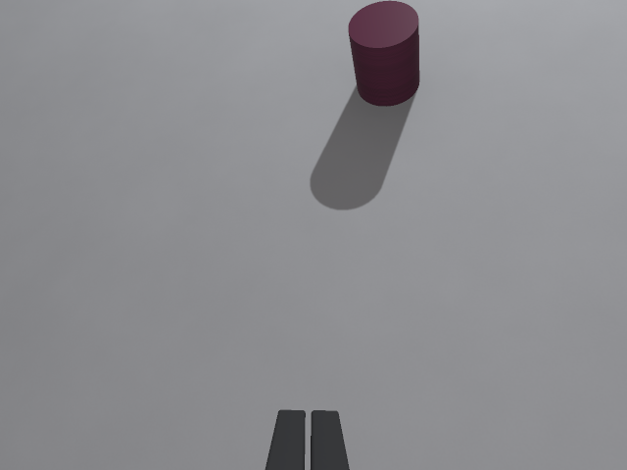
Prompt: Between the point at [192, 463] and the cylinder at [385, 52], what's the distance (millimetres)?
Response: roughly 191 millimeters

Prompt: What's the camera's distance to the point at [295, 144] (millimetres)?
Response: roughly 256 millimeters

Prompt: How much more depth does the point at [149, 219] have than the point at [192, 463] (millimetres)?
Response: roughly 63 millimeters

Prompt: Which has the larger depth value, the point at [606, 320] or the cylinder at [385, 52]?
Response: the cylinder at [385, 52]

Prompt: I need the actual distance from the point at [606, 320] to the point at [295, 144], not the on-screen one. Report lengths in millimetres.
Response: roughly 159 millimeters

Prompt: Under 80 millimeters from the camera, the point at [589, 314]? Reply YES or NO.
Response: NO

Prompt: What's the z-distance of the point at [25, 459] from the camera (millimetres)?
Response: roughly 201 millimeters

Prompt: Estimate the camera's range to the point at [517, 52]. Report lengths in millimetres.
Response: roughly 258 millimeters

